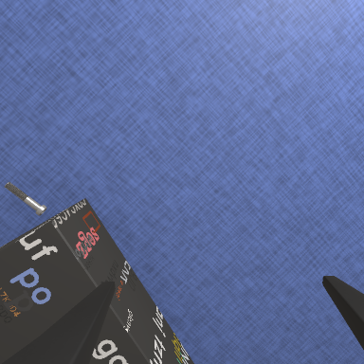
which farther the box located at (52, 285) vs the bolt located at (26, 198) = bolt
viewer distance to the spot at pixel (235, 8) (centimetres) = 20.9
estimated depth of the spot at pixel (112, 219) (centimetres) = 22.3
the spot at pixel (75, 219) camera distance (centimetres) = 18.2
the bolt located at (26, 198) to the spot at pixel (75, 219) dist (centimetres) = 5.4
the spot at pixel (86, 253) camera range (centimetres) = 17.0
